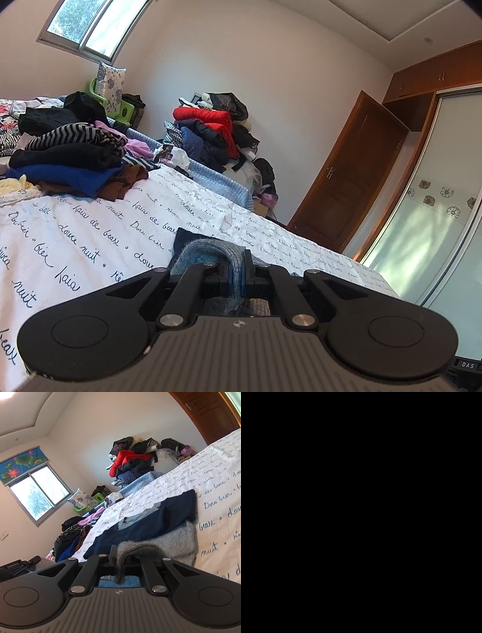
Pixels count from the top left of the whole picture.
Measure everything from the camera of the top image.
The estimated depth of the red jacket near [212, 124] from the camera is 1.8m.
The brown door near [350, 178] is at a depth of 2.6m.
The sheet near [75, 235] appears at a camera distance of 0.3m.
Seen from the camera, the surface at [343, 115] lies at a depth of 2.4m.
Between the sheet near [75, 235] and the brown door near [350, 178], the distance is 2.9m.
